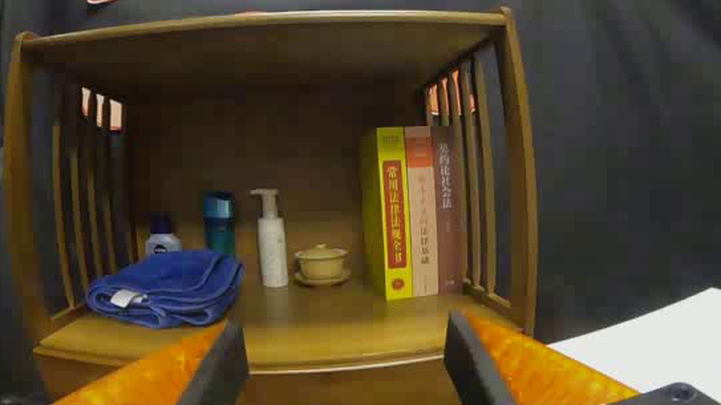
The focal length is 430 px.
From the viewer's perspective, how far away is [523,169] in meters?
0.462

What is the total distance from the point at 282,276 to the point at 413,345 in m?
0.383

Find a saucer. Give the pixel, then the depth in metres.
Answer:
[323,282], 0.737 metres

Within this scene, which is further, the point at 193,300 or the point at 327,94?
the point at 327,94

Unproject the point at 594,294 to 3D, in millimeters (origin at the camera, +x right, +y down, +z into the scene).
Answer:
(820, 392, 1356)

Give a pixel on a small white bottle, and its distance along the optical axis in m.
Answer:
[162,238], 0.745 m

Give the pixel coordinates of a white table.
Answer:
(677, 349)

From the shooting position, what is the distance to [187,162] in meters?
0.803

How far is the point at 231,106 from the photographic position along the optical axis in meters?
0.817

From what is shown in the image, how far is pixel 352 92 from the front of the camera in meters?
0.837

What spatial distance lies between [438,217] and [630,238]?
1.113 meters

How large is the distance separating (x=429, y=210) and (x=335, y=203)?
9.44 inches

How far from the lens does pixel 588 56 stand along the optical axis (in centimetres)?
143.1

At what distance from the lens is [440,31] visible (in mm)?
494

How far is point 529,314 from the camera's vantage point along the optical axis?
457 millimetres

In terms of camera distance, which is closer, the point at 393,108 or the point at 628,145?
the point at 393,108

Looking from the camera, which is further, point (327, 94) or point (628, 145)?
point (628, 145)

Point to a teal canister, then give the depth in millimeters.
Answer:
(218, 223), 754 millimeters

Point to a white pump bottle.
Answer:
(271, 238)

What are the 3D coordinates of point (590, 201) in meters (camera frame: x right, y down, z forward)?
(0.785, 0.015, 1.348)

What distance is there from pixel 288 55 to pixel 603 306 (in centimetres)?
143.1

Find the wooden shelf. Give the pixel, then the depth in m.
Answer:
[264, 37], 0.485 m

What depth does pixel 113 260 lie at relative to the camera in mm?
656
